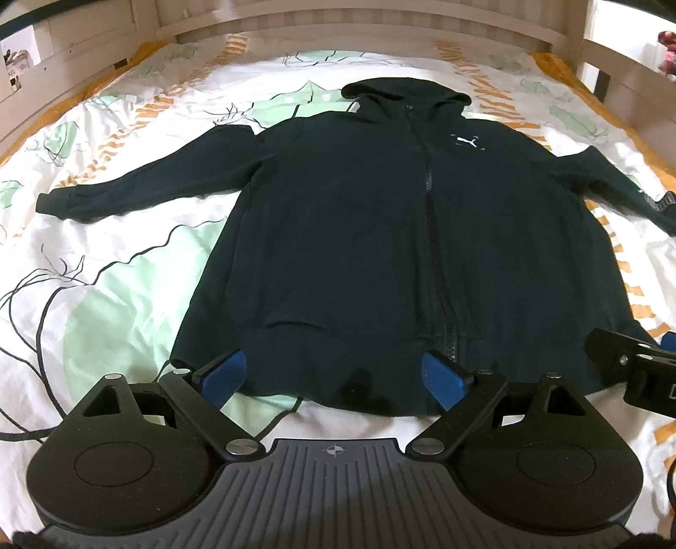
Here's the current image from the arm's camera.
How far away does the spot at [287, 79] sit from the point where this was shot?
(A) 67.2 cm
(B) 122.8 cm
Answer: (A) 67.2 cm
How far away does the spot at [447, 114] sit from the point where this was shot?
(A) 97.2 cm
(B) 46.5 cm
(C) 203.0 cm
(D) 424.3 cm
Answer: (B) 46.5 cm
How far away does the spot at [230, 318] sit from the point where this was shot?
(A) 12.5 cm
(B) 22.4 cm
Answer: (B) 22.4 cm
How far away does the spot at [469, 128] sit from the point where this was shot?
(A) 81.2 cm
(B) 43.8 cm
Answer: (B) 43.8 cm
